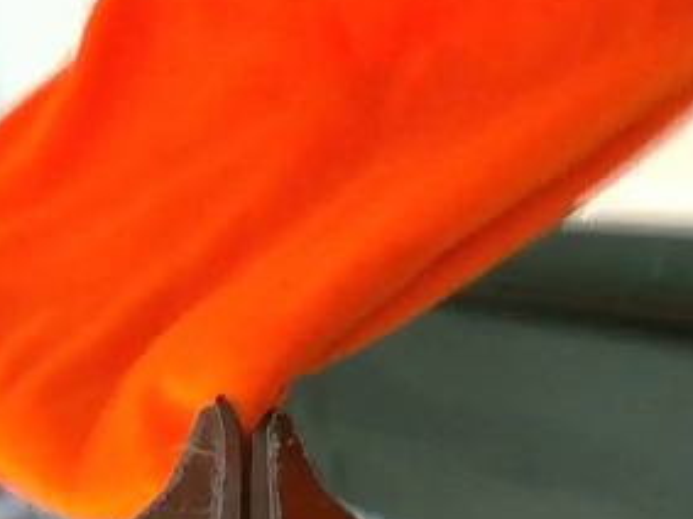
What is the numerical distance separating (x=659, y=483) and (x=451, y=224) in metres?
0.140

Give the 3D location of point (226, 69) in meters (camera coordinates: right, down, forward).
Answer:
(-0.037, -0.058, 0.296)

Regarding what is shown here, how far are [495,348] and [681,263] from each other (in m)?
0.078

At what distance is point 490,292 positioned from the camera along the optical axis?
0.326 meters

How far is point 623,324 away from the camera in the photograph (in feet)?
0.957

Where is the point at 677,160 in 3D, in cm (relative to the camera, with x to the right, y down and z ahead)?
(8.5, -2.6, 25.8)

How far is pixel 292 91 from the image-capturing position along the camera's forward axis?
0.278 meters

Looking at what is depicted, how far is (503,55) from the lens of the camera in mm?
244

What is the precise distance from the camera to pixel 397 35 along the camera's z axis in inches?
10.54

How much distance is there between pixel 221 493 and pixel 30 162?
20.7 cm

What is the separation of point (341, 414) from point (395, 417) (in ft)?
0.109

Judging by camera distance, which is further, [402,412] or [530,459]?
[402,412]

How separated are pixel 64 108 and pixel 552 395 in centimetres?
18.2

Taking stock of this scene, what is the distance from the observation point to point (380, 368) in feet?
1.236

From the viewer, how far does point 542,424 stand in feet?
1.069

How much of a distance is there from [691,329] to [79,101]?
0.195 meters

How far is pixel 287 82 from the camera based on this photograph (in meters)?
0.282

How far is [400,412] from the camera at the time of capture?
1.239 ft

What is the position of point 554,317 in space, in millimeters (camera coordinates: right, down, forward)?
(65, 19, 310)
